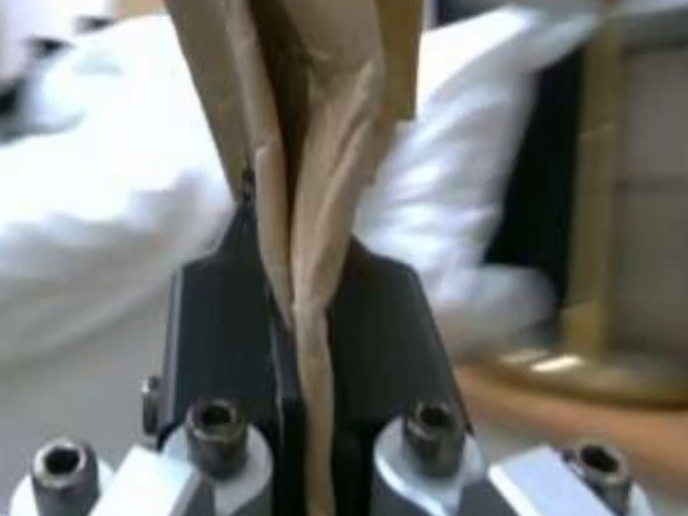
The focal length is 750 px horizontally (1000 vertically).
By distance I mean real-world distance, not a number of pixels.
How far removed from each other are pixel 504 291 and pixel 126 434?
19.40 inches

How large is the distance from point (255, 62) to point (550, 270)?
95.1 cm

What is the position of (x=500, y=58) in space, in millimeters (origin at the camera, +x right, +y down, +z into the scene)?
(187, -184, 967)

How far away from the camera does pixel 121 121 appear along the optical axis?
2.249 ft

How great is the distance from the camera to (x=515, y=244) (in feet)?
3.425

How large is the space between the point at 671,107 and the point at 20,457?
77.0 centimetres

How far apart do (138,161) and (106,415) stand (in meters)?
0.170

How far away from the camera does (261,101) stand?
0.362ft

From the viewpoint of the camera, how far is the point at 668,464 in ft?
1.909

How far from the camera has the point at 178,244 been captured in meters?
0.654

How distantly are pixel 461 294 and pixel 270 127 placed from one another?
0.766 metres

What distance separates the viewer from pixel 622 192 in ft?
3.207

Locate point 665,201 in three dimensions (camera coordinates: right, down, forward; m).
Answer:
(0.366, -0.049, 0.937)

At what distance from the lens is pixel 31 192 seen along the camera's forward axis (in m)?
0.583

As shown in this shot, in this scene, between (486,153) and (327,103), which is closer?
(327,103)

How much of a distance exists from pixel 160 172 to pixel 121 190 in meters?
0.042

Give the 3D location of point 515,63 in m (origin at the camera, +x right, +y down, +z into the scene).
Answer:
(0.207, -0.181, 0.975)

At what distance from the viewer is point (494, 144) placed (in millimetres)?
962

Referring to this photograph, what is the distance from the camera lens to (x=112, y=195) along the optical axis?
615mm
